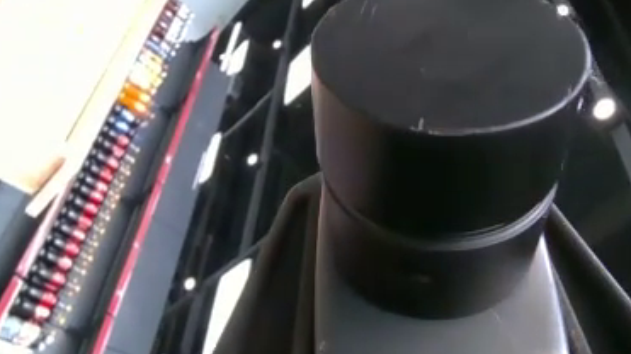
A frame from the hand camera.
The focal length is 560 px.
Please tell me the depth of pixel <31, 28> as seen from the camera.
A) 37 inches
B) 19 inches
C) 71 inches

A

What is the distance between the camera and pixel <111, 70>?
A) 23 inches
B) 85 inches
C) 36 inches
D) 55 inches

C

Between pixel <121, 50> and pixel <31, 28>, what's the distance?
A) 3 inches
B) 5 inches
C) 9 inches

B

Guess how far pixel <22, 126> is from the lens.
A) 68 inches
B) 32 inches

B

